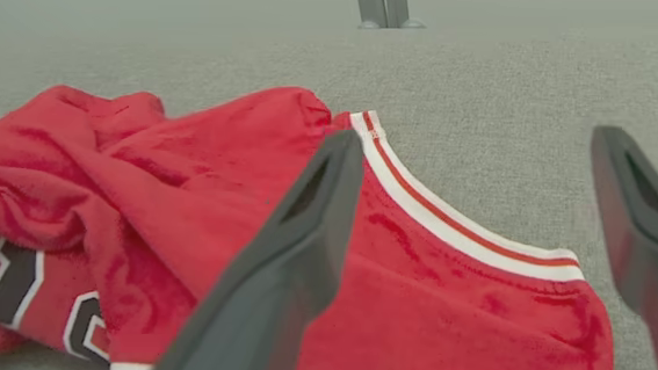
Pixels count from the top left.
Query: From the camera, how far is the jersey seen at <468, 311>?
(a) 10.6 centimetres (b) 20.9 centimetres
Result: b
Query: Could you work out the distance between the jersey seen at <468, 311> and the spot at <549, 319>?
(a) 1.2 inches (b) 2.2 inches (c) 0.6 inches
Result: a
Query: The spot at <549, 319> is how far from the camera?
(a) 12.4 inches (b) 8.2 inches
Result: b
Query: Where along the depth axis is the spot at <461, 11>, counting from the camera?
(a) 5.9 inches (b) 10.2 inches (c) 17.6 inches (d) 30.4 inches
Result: d
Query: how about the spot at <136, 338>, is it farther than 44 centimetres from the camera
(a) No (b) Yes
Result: a
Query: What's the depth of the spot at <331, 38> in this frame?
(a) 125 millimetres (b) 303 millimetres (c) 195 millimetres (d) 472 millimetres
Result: d
